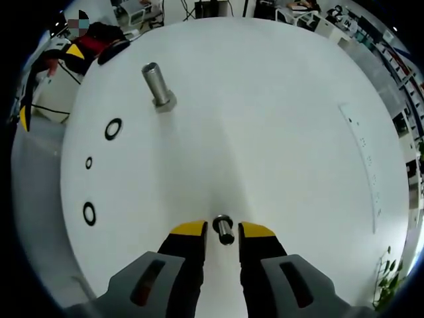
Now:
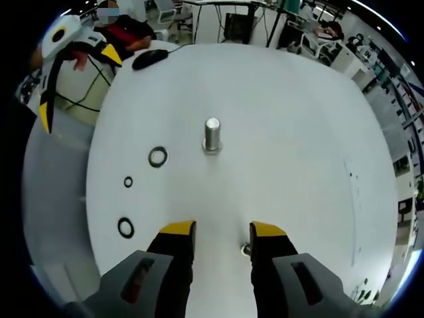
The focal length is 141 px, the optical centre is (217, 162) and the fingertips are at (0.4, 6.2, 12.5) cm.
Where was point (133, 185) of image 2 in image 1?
[93, 165]
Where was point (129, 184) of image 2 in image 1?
[89, 165]
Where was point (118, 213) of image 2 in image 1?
[83, 200]
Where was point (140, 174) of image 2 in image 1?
[98, 152]
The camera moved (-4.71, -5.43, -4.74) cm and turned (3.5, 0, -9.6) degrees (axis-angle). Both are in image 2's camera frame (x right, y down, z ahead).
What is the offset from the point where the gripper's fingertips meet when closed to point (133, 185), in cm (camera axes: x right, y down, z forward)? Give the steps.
In image 1: (93, 165)
Lens distortion: too large to triangulate
Depth ≈ 19.4 cm
Right of the camera ≈ -13.3 cm
Down from the camera ≈ 3.7 cm
Offset = (right, down, depth) - fingertips = (-13.3, 3.7, 19.4) - (0.4, 6.2, 12.5) = (-13.7, -2.5, 6.9) cm
Between the fingers? no
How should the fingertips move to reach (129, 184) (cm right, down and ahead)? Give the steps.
In image 1: (89, 165)
Lens distortion: too large to triangulate
Depth ≈ 19.3 cm
Right of the camera ≈ -14.1 cm
Down from the camera ≈ 3.6 cm
Offset = (right, down, depth) - fingertips = (-14.1, 3.6, 19.3) - (0.4, 6.2, 12.5) = (-14.5, -2.6, 6.8) cm
Between the fingers? no
